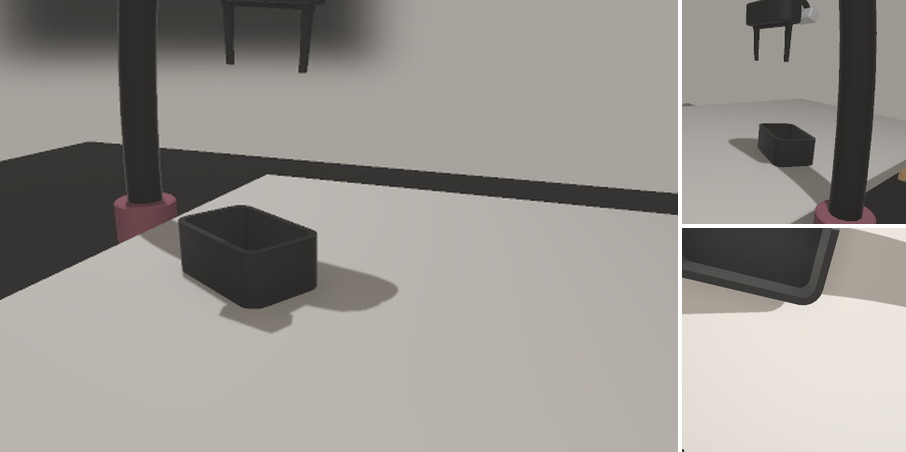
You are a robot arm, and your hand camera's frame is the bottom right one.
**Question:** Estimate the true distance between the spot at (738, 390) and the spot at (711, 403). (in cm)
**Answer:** 4.1 centimeters

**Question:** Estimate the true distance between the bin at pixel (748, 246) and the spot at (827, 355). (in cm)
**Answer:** 15.7 centimeters

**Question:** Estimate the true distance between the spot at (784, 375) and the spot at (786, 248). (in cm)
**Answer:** 15.5 centimeters

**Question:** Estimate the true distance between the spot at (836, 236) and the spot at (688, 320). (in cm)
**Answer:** 19.2 centimeters

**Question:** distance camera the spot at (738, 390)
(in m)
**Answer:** 0.352 meters

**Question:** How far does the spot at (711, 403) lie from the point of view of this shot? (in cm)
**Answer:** 35.7 centimeters

